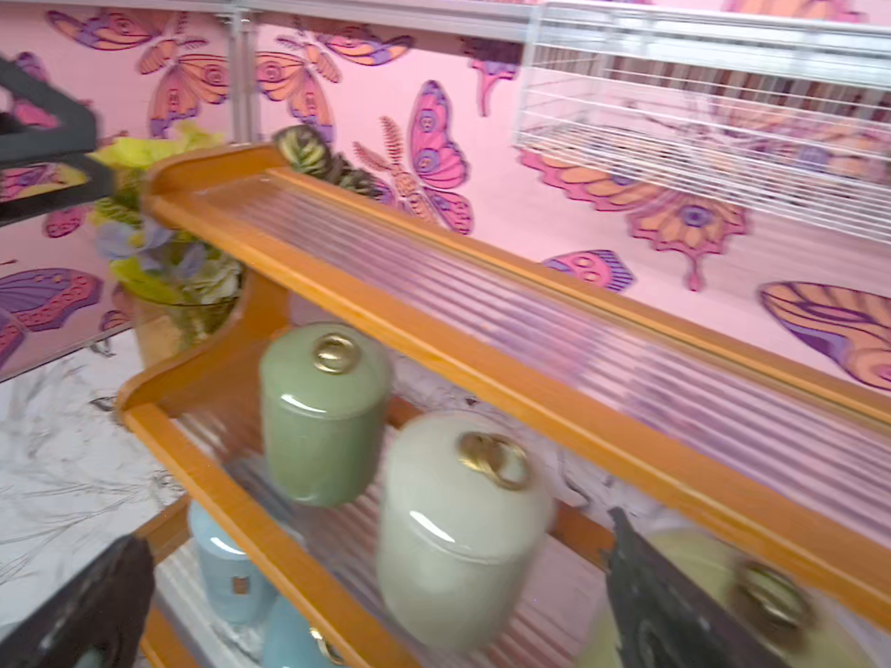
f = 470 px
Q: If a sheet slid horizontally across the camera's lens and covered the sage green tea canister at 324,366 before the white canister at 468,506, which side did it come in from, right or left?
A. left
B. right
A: A.
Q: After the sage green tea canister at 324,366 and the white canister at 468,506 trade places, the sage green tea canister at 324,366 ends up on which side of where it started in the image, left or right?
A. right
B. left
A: A.
